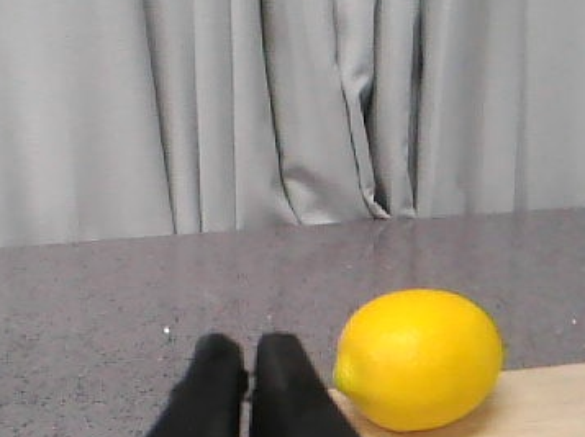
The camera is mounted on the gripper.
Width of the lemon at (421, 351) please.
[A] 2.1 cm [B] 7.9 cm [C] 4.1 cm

[B] 7.9 cm

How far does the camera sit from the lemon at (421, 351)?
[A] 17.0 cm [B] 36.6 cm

[B] 36.6 cm

